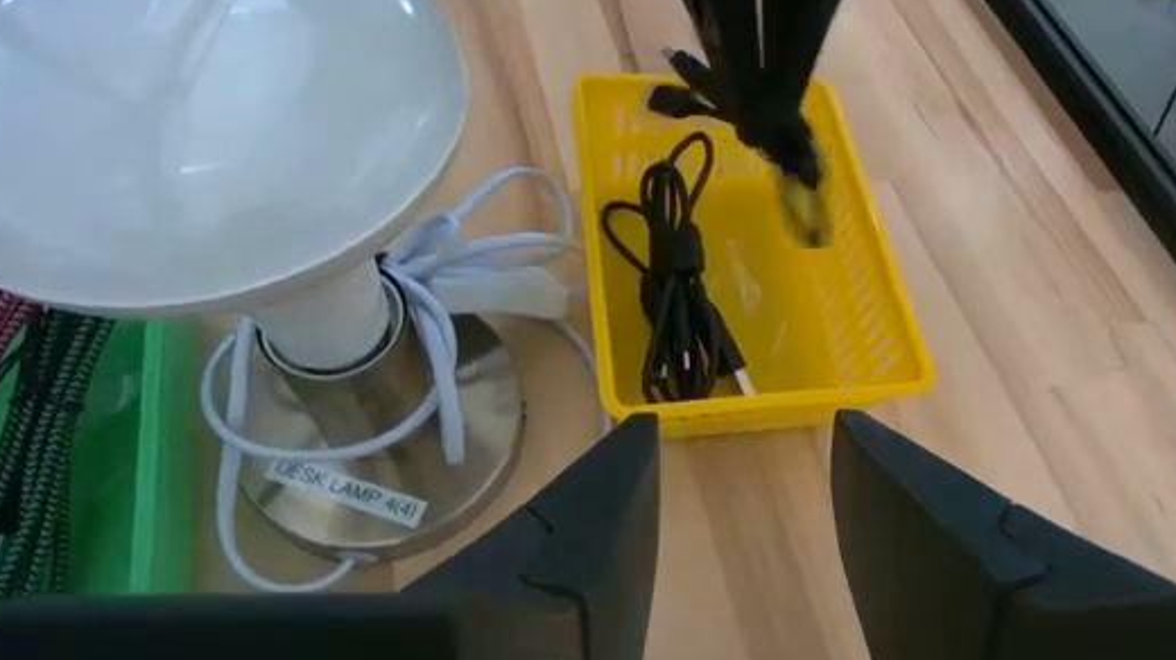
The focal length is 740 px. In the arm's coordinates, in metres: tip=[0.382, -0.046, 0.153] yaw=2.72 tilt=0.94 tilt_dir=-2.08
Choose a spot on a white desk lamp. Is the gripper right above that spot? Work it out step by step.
White desk lamp: pixel (220, 82)
Spot straight below the gripper: (653, 635)
Error right in the picture ~ -0.089 m
Error up in the picture ~ 0.054 m
Picture right, in the arm's axes = (cos(yaw), sin(yaw)) = (cos(2.72), sin(2.72)) = (-0.912, 0.409)
Picture up, in the arm's axes = (-sin(yaw), cos(yaw)) = (-0.409, -0.912)
Move = error right * picture right + error up * picture up = -0.089 * (-0.912, 0.409) + 0.054 * (-0.409, -0.912) = (0.059, -0.086) m
Goal = tip + move = (0.382, -0.046) + (0.059, -0.086) = (0.441, -0.132) m
Distance to move = sqrt(0.059**2 + (-0.086)**2) = 0.104 m
Lined up (within 0.02 m)? 0.104 >= 0.02, so no
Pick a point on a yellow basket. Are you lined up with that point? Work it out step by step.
Yellow basket: pixel (813, 304)
Spot straight below the gripper: (653, 635)
Error right in the picture ~ 0.066 m
Error up in the picture ~ 0.135 m
Picture right, in the arm's axes = (cos(yaw), sin(yaw)) = (cos(2.72), sin(2.72)) = (-0.912, 0.409)
Picture up, in the arm's axes = (-sin(yaw), cos(yaw)) = (-0.409, -0.912)
Move = error right * picture right + error up * picture up = 0.066 * (-0.912, 0.409) + 0.135 * (-0.409, -0.912) = (-0.115, -0.096) m
Goal = tip + move = (0.382, -0.046) + (-0.115, -0.096) = (0.267, -0.142) m
Distance to move = sqrt((-0.115)**2 + (-0.096)**2) = 0.150 m
Lined up (within 0.02 m)? 0.150 >= 0.02, so no
